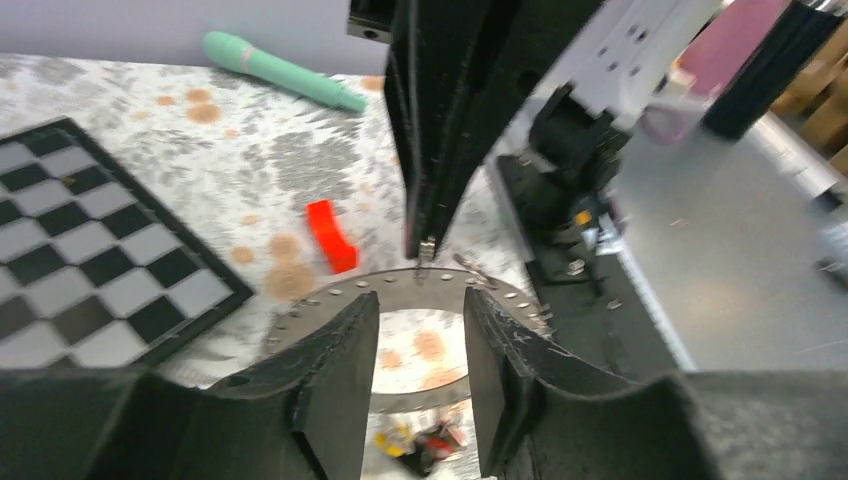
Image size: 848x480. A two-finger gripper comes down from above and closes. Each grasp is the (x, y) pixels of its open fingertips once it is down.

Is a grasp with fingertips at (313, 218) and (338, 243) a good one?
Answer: No

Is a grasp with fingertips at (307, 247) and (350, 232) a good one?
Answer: Yes

